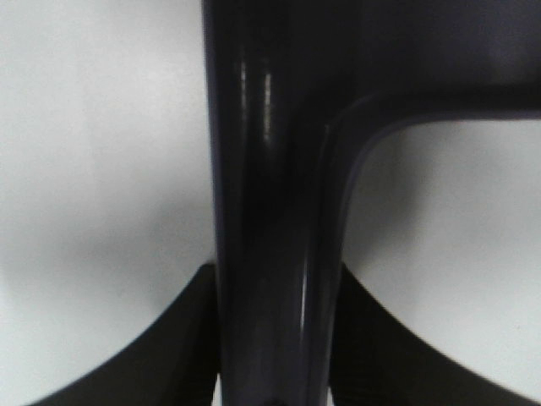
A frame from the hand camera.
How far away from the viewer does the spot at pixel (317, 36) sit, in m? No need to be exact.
That's 0.10 m.
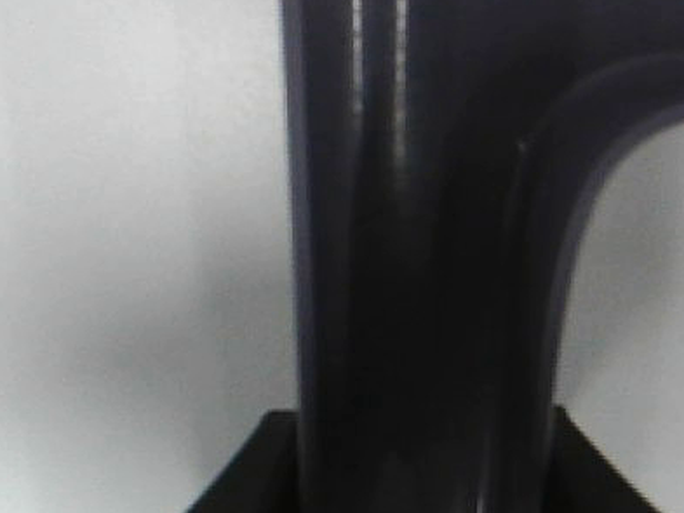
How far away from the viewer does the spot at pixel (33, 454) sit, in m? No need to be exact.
That's 0.14 m.
